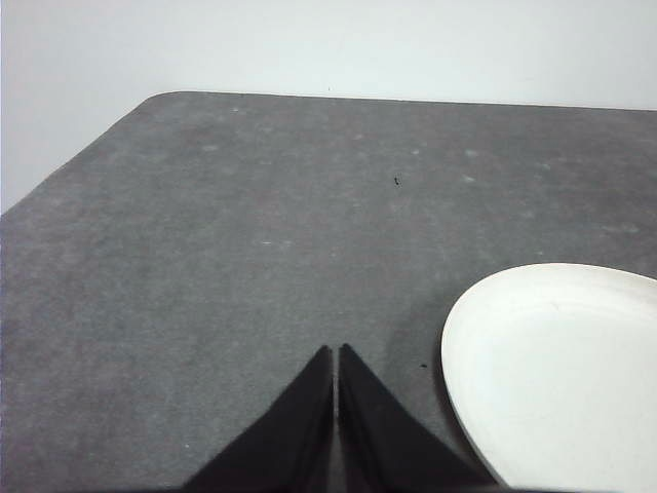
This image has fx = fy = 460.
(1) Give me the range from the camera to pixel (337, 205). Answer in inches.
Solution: Approximately 17.1 inches.
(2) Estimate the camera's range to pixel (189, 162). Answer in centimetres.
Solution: Approximately 50.3 centimetres.
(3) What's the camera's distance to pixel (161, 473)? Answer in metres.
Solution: Approximately 0.217 metres.
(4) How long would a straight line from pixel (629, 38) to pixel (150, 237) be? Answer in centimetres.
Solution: Approximately 69.1 centimetres.
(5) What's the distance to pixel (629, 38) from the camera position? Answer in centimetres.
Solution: Approximately 65.7 centimetres.
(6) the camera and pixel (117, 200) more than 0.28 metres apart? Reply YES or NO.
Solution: YES.
